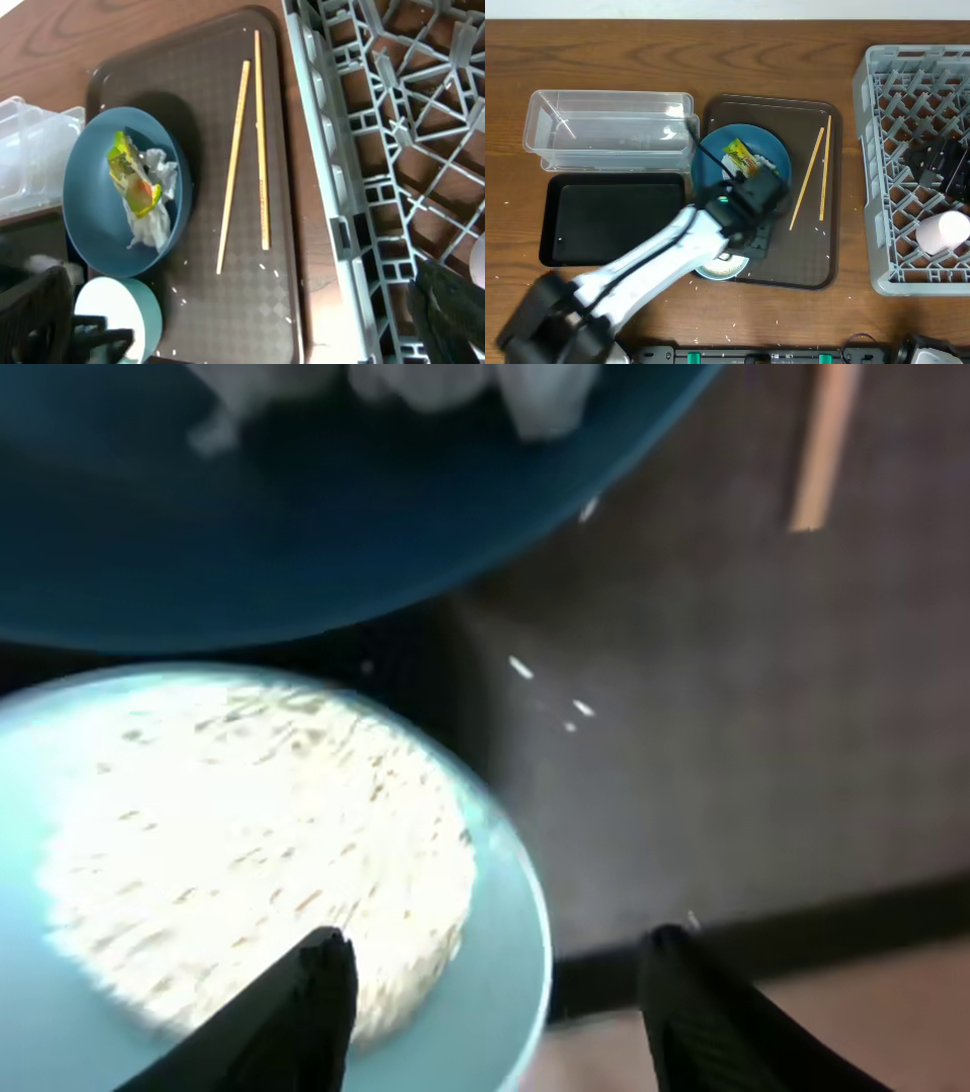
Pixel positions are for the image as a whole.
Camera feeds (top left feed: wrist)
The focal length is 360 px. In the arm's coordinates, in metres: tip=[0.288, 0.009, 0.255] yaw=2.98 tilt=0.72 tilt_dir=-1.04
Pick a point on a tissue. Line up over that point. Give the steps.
Tissue: at (151, 220)
Spot straight below the gripper: (375, 231)
Error right in the picture ≈ -0.238 m
Error up in the picture ≈ 0.004 m
Picture right, in the arm's axes = (cos(yaw), sin(yaw)) = (cos(2.98), sin(2.98)) = (-0.987, 0.161)
Picture up, in the arm's axes = (-sin(yaw), cos(yaw)) = (-0.161, -0.987)
Move = error right × picture right + error up × picture up = -0.238 × (-0.987, 0.161) + 0.004 × (-0.161, -0.987) = (0.234, -0.042) m
Target = tip + move = (0.288, 0.009) + (0.234, -0.042) = (0.522, -0.033) m
Length of the move = √(0.234² + (-0.042)²) = 0.238 m
Lined up before the move (within 0.02 m)? 0.238 ≥ 0.02, so no
